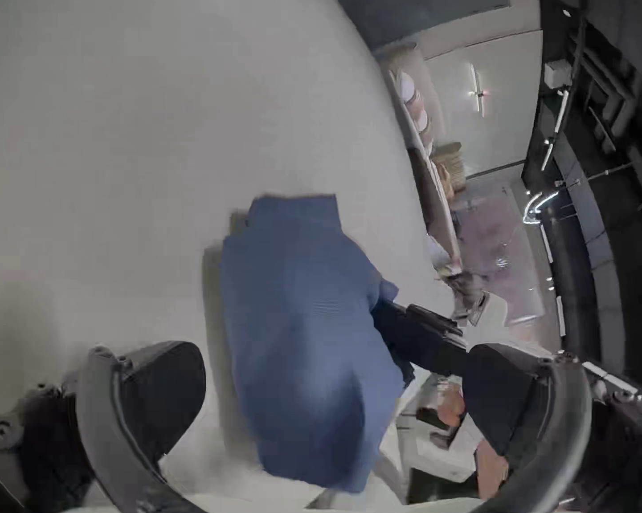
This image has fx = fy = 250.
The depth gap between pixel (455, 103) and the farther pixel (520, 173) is 183 cm.
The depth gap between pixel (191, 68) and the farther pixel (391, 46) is 206 cm.
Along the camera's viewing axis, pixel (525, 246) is 518 cm out.
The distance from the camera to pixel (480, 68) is 230 cm.
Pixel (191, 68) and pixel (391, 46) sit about 323 cm from each other.
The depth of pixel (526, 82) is 232 cm.
